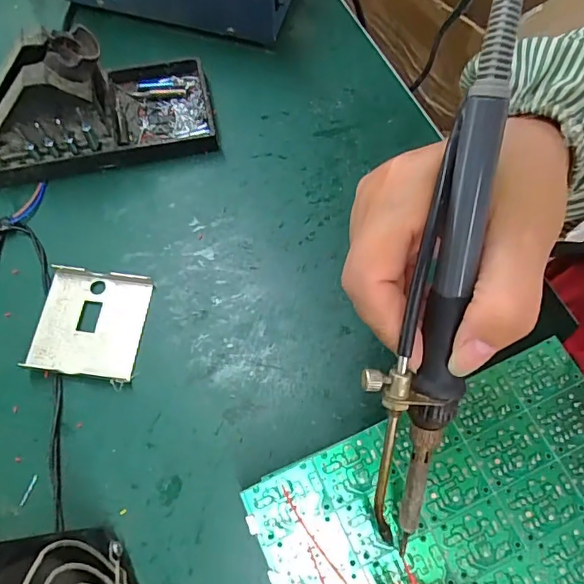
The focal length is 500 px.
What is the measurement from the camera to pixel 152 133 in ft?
1.24

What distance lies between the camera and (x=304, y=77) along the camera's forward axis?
40.4cm

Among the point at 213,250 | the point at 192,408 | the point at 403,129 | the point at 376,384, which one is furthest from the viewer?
the point at 403,129

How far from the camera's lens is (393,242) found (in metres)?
0.17

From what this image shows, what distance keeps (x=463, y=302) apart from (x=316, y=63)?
11.95 inches

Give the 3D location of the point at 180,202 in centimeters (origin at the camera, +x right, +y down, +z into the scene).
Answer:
(-7.9, -6.2, 35.9)

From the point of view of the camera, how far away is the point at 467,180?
0.17 metres

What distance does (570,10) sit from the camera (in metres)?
0.71

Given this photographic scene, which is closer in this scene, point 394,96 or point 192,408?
point 192,408

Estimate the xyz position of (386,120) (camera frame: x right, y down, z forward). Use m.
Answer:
(0.072, -0.129, 0.385)

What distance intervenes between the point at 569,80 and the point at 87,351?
29.2 centimetres

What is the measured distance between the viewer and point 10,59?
0.34m

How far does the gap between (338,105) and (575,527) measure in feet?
1.04

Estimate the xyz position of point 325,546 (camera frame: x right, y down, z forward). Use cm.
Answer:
(1.5, 11.5, 22.2)

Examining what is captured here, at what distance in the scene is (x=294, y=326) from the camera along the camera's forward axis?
321 millimetres

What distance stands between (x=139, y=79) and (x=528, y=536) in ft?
1.29

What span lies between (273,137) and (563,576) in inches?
12.63

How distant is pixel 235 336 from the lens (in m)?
0.32

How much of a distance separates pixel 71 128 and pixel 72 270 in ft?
0.33

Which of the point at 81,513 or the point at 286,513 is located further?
the point at 81,513

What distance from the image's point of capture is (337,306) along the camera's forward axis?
12.83 inches

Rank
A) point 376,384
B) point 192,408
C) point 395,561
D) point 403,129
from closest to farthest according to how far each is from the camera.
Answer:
point 376,384, point 395,561, point 192,408, point 403,129
